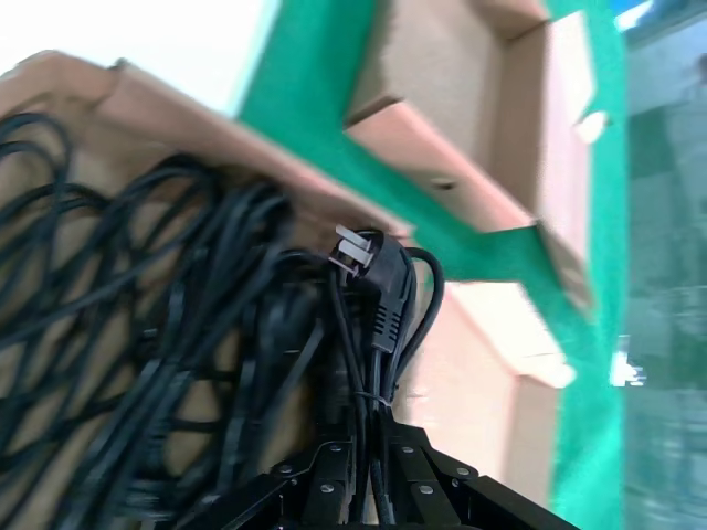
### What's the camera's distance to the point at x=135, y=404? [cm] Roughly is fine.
Approx. 18cm.

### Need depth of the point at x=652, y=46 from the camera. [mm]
Approx. 3510mm.

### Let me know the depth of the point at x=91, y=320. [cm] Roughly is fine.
Approx. 19cm.

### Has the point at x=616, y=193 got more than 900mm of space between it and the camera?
Nope.

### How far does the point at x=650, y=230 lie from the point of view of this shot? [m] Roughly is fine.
Approx. 2.84m.

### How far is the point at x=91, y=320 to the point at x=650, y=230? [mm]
Approx. 3368mm.

